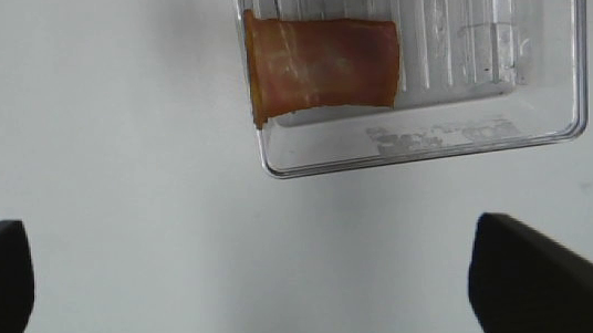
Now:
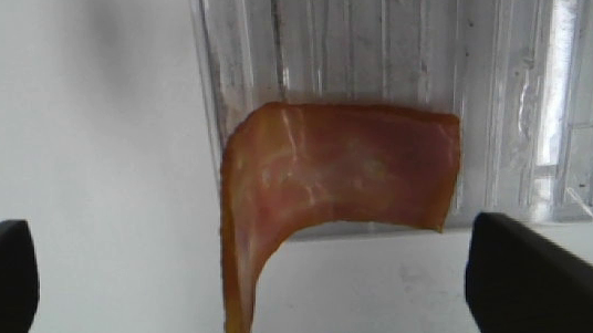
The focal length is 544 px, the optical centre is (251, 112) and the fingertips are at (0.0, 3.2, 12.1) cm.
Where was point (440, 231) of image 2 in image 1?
[392, 107]
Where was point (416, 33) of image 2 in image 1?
out of view
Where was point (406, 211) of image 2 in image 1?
[367, 93]
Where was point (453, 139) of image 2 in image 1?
[391, 37]
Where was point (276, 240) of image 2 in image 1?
[281, 109]
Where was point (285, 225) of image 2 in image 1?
[287, 103]
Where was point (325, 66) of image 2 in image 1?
out of view
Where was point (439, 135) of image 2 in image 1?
[383, 35]
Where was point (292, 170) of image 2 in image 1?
[289, 67]
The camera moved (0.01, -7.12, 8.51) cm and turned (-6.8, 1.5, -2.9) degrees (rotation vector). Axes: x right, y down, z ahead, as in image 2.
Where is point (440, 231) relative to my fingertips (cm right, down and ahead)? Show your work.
Same point in image 1: (392, 107)
Lens distortion: small
Corrected for the turn = (392, 107) rotated by (6.8, -1.5, 2.9) degrees = (380, 49)
Shift in y = 49 - 231 = -182 px
Pixels from centre = 49 - 112 = -63 px
Depth = (focal length * move down - pixels from centre * move ahead) / shift = (544 * (-7.12) - (-63) * 8.51) / (-182) = (-3873.28 - (-536.13)) / (-182) = -3337.15 / (-182) = 18.3 cm
Right of the camera = (x - centre x) * depth / focal length = (440 - 251) * 18.3 / 544 = 6.4 cm
Down from the camera = (y - centre y) * depth / focal length = (231 - 112) * 18.3 / 544 = 4.0 cm
Offset = (right, down, depth) - fingertips = (6.4, 4.0, 18.3) - (0.0, 3.2, 12.1) = (6.4, 0.8, 6.2) cm
Would closing now pinch that exact spot? no
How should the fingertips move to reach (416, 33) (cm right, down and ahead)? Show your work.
Same point in image 1: out of view, so can't triangulate
Estimated depth ~ 16.6 cm
Right of the camera = (x - centre x) * depth / focal length = (416 - 251) * 16.6 / 544 = 5.0 cm
Down from the camera = (y - centre y) * depth / focal length = (33 - 112) * 16.6 / 544 = -2.4 cm
Offset = (right, down, depth) - fingertips = (5.0, -2.4, 16.6) - (0.0, 3.2, 12.1) = (5.0, -5.6, 4.5) cm
Would closing now pinch that exact spot? no
